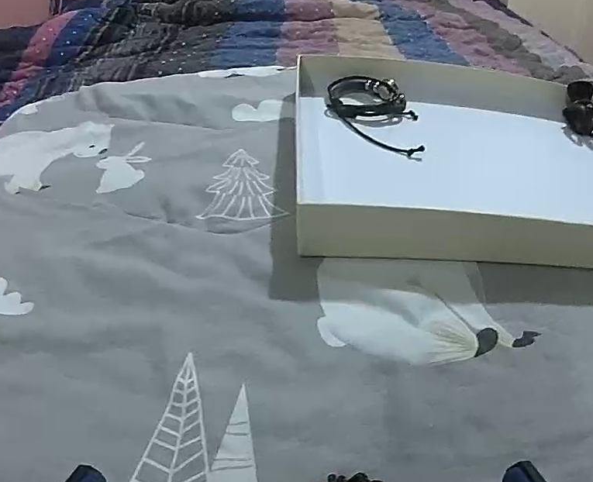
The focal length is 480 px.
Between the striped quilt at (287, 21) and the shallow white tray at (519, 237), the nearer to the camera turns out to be the shallow white tray.
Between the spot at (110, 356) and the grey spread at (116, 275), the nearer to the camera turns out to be the spot at (110, 356).
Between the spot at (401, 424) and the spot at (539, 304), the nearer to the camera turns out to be the spot at (401, 424).
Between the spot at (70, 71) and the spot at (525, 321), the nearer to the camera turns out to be the spot at (525, 321).
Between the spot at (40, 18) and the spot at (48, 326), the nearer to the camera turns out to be the spot at (48, 326).
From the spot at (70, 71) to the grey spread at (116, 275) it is 124.3 cm.
